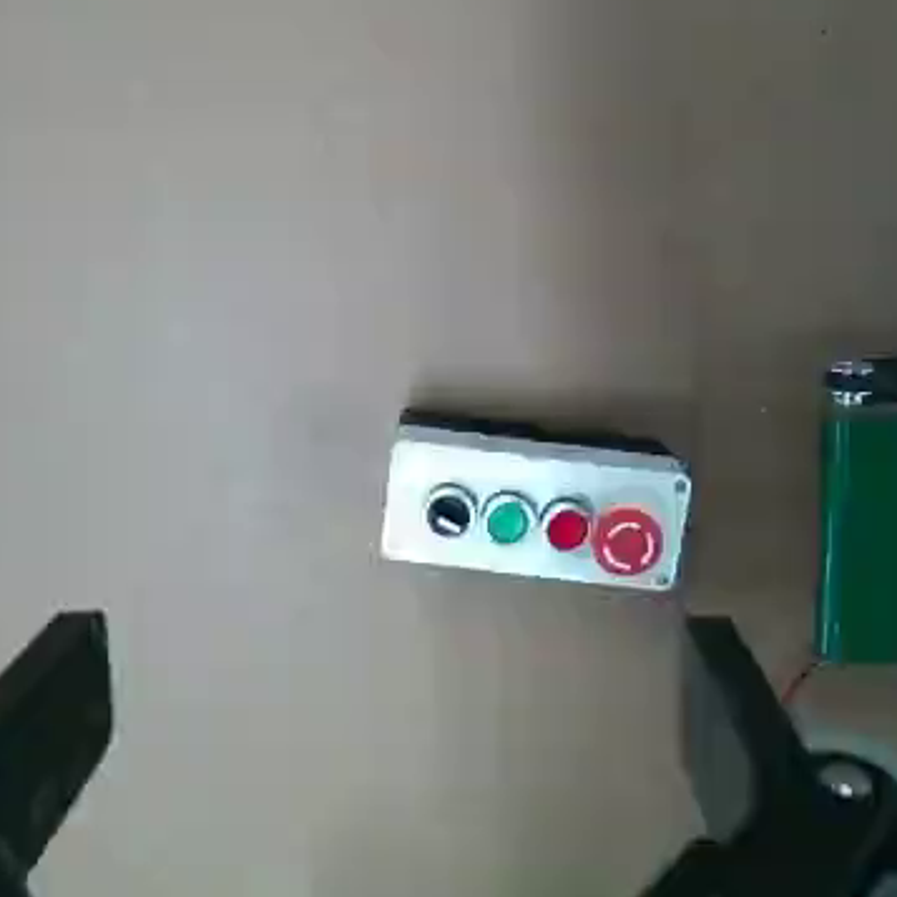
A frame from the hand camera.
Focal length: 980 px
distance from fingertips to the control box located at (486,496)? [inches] About 15.6 inches.
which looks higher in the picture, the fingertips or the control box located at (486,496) The control box located at (486,496).
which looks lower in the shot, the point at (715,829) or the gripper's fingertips The point at (715,829).
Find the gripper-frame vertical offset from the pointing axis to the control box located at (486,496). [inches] Down 4.0 inches.
